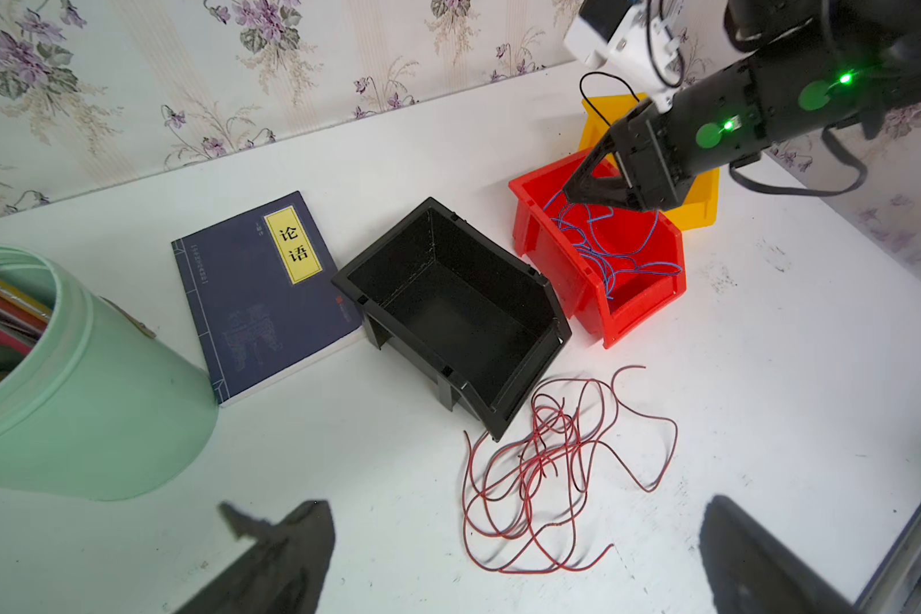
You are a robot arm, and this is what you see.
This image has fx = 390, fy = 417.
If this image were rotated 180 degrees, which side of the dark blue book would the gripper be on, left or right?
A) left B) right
A
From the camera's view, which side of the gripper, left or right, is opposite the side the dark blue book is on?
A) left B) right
B
